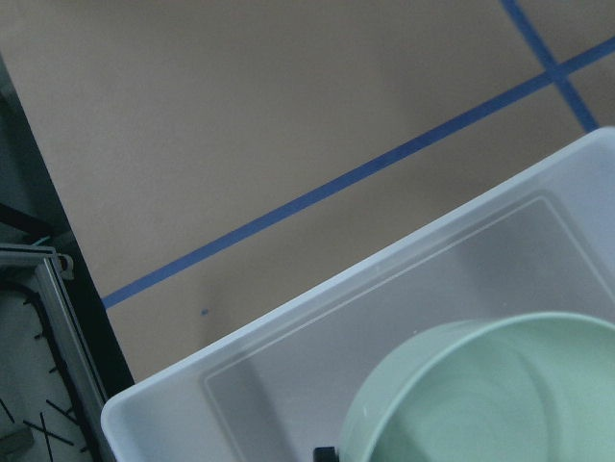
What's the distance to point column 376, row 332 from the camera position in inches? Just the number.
12.7

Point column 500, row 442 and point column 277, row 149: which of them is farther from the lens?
point column 277, row 149

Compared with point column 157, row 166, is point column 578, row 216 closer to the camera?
Yep

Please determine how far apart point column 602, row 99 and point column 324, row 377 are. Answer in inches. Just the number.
10.9

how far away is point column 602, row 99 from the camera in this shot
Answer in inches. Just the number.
12.2

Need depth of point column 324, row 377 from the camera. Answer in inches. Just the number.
12.9

